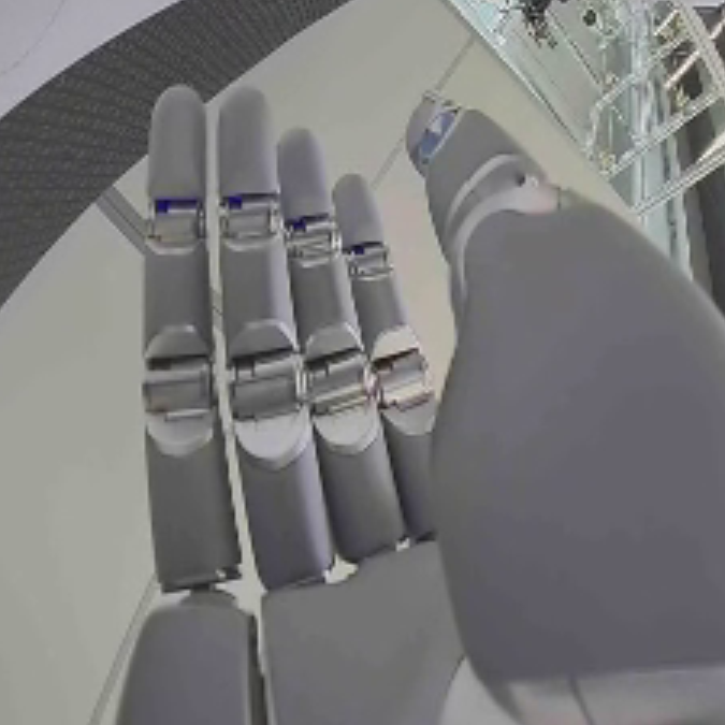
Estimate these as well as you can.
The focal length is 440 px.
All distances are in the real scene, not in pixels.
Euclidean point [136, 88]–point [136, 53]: 1.4in.
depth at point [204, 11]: 11.0in.
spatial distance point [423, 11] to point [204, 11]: 46.9in.
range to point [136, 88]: 10.8in.
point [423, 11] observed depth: 47.3in.
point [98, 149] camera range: 11.1in.
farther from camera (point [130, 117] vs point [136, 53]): Point [130, 117].
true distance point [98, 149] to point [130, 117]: 1.3in.
